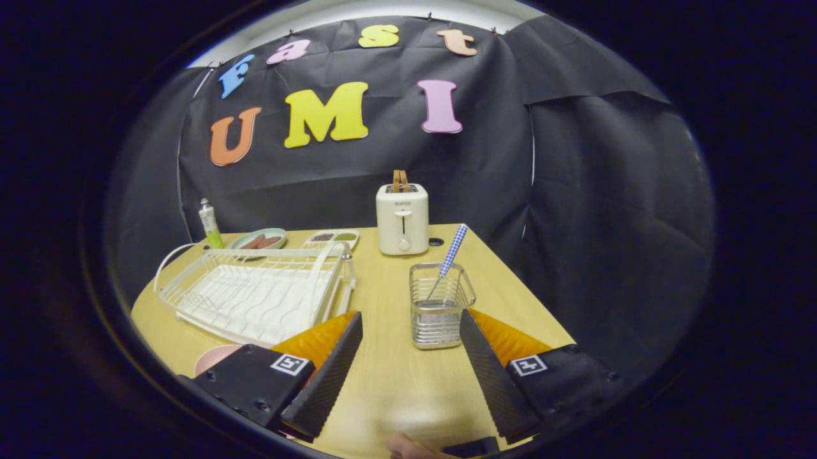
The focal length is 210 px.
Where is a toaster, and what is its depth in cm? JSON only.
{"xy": [401, 206], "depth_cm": 46.0}
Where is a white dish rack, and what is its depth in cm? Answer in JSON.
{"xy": [251, 294], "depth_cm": 29.4}
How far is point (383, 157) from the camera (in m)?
0.732
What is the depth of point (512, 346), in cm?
8.6
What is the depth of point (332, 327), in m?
0.112
